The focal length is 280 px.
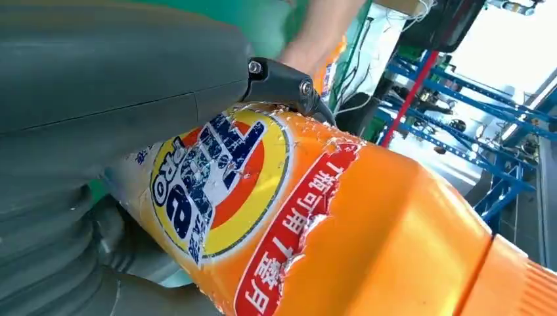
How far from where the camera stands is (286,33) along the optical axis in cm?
49.5

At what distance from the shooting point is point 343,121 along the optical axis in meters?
0.970

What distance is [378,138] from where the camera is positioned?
2.337m

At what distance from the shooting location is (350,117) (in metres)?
0.965
